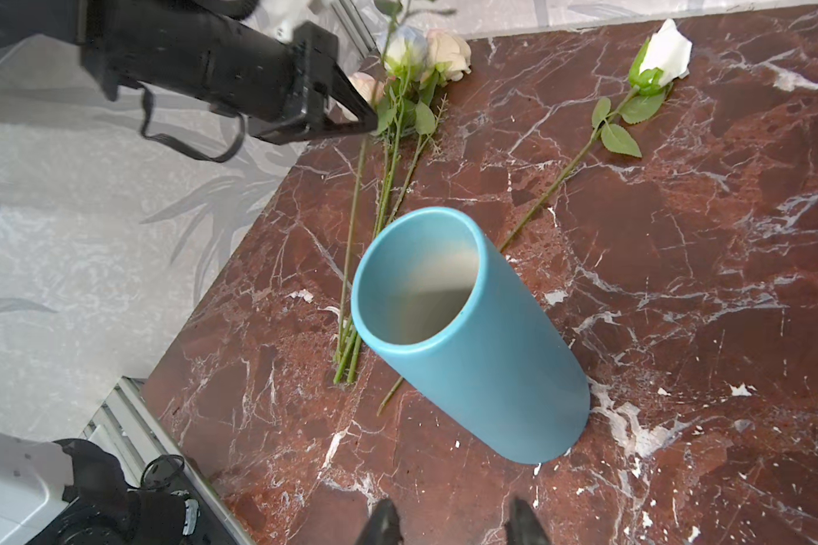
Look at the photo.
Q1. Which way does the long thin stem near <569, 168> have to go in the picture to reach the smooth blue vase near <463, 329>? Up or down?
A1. down

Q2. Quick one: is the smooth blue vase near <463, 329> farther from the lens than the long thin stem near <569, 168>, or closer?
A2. closer

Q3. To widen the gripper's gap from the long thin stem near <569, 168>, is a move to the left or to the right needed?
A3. left

